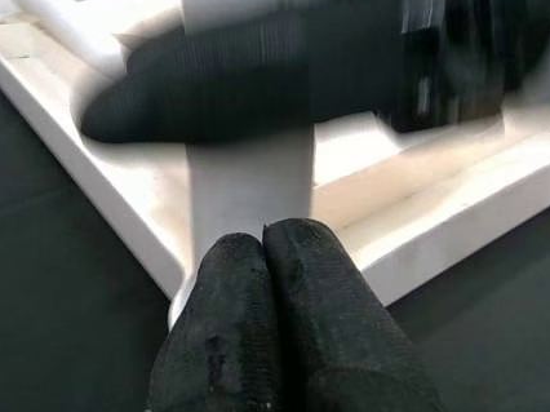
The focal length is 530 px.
Question: need distance the spot at column 378, row 168 to the spot at column 109, row 96
[inches]
Answer: approximately 6.9 inches

Question: please estimate depth for the spot at column 134, row 118
[inches]
Answer: approximately 4.7 inches

Question: Depth estimate for the spot at column 378, row 168, please. [inches]
Answer: approximately 10.6 inches

Question: Need the farther of the spot at column 544, row 315 and the spot at column 96, row 133 from the camera.
Answer: the spot at column 544, row 315

